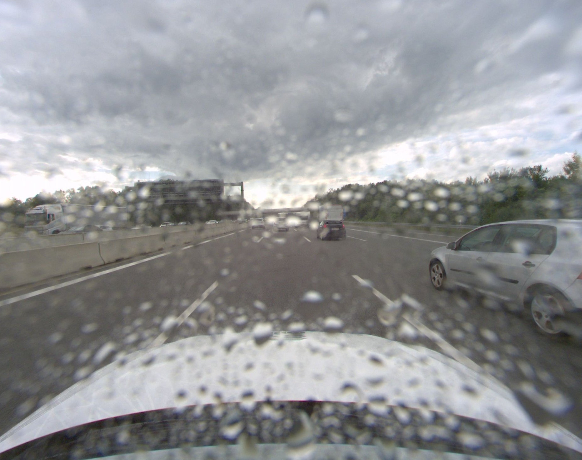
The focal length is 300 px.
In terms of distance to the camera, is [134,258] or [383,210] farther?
[383,210]

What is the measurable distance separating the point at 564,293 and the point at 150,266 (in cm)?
993

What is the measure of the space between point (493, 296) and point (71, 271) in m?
10.4

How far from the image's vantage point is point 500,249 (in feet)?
15.6

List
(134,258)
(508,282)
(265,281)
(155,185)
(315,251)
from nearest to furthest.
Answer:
(508,282), (265,281), (134,258), (315,251), (155,185)

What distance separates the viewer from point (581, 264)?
11.5 feet

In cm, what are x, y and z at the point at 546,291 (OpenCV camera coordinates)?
(311, 74, 391)

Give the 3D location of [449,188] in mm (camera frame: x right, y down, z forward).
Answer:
(25758, -6697, 50788)

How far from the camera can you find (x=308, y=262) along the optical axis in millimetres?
10882

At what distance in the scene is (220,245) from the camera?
700 inches

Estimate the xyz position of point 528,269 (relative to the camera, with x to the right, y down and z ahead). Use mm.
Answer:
(3185, 515, 4292)

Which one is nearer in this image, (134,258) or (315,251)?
(134,258)

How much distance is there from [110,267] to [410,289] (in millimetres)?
8987

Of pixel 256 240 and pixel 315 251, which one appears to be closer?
pixel 315 251

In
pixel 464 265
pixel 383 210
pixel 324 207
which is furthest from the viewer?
pixel 383 210

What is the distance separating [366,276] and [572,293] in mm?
4613

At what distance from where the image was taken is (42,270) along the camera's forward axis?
7719mm

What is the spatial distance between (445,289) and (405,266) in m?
3.19

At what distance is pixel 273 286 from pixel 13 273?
6174mm

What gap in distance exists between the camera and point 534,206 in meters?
33.1

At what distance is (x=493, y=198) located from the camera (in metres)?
45.1

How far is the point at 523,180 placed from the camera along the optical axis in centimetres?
4282

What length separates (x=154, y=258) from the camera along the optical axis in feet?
39.5
